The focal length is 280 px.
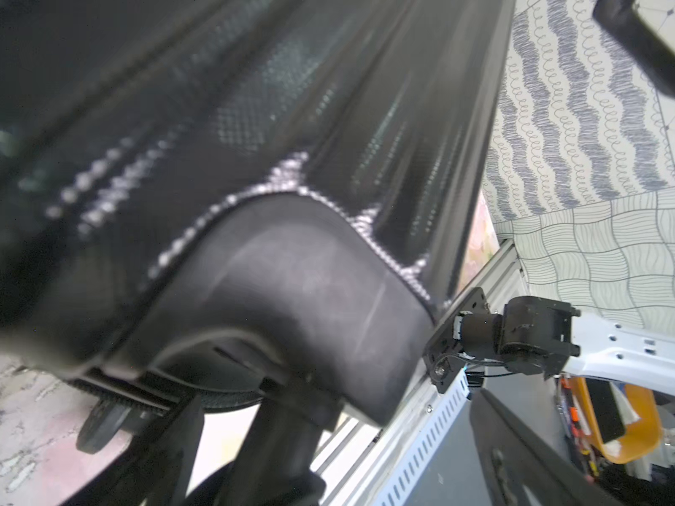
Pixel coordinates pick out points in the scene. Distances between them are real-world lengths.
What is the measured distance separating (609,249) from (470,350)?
0.377 metres

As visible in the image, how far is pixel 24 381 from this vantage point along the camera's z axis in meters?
0.179

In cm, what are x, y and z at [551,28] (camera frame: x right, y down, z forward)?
(36.2, -35.7, 47.0)

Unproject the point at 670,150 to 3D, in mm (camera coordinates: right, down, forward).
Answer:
(518, -150, 434)

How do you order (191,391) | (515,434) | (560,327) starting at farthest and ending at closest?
(560,327)
(191,391)
(515,434)

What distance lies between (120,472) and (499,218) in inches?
28.86

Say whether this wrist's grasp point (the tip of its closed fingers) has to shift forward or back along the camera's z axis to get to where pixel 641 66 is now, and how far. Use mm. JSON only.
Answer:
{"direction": "forward", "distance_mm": 44}

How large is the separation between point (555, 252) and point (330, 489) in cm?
61.1

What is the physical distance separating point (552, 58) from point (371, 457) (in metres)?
0.652

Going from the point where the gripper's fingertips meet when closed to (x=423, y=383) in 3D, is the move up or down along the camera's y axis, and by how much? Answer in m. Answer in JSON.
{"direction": "down", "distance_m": 0.123}

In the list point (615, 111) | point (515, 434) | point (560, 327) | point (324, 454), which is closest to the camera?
point (515, 434)

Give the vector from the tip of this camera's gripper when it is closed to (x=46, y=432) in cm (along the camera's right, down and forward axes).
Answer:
(-18.4, 5.8, 8.6)

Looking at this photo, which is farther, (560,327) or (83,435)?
(560,327)

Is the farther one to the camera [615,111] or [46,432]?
[615,111]

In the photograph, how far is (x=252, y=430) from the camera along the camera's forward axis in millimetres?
70

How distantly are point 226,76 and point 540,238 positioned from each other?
72.5 centimetres

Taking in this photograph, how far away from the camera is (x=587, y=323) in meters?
0.339

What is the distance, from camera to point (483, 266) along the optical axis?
557mm

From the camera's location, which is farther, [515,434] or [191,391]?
[191,391]

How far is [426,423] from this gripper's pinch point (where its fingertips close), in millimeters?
366

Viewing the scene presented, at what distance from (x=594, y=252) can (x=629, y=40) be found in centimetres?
57.0

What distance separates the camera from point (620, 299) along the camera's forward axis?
0.559 m

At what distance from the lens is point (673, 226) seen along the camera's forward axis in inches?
18.31

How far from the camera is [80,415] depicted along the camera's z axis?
192mm

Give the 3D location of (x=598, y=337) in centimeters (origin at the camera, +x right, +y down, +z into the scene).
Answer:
(30.2, 9.1, 32.8)

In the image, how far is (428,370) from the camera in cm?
41.1

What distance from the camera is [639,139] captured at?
452 millimetres
